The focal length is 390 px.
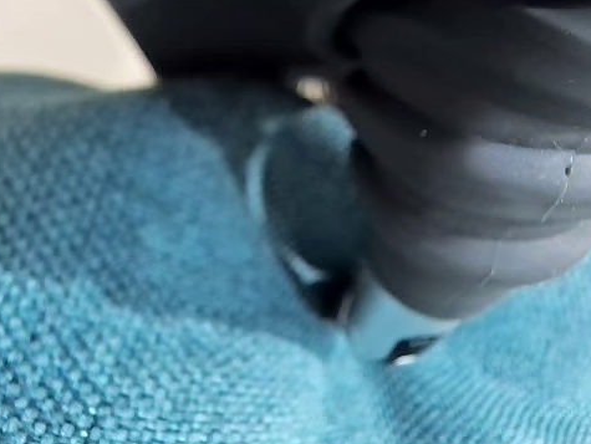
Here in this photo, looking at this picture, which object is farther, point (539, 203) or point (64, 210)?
point (64, 210)

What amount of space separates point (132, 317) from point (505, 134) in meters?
0.08

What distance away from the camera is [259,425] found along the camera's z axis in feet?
0.25

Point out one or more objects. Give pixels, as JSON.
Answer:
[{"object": "teal weave", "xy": [111, 351]}, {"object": "dark cover", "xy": [509, 126]}]

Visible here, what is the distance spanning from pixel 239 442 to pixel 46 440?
0.03 meters

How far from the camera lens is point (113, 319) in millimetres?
77

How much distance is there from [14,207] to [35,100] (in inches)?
1.28

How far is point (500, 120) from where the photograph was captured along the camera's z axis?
0.06m

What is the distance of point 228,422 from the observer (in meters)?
0.07

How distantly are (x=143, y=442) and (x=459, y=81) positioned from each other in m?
0.08

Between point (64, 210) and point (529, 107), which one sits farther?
point (64, 210)

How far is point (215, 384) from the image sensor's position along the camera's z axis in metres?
0.08

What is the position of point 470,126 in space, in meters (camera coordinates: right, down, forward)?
(0.029, -0.016, 0.064)

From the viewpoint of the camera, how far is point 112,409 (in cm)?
7.0

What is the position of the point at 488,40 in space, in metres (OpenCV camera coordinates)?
(0.030, -0.028, 0.061)

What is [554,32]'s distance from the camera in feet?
0.18

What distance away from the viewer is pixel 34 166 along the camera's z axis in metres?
0.09
